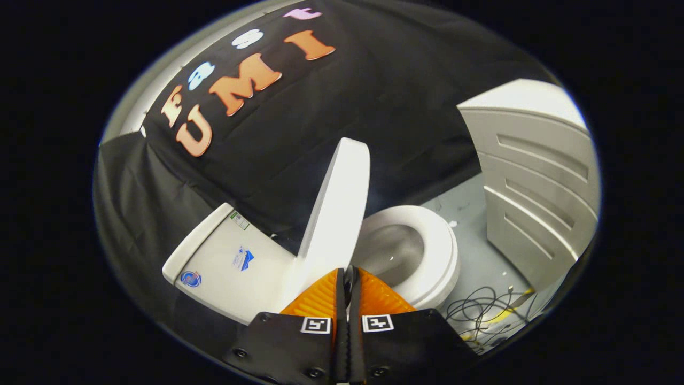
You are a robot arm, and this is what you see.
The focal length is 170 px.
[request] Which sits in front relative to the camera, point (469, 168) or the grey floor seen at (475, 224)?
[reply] the grey floor seen at (475, 224)
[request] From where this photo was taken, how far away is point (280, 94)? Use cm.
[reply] approx. 76 cm
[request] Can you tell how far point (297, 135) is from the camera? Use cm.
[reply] approx. 91 cm
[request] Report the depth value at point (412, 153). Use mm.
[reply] approx. 1016 mm
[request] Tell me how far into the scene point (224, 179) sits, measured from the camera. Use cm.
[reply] approx. 104 cm
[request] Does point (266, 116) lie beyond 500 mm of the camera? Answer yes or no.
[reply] yes
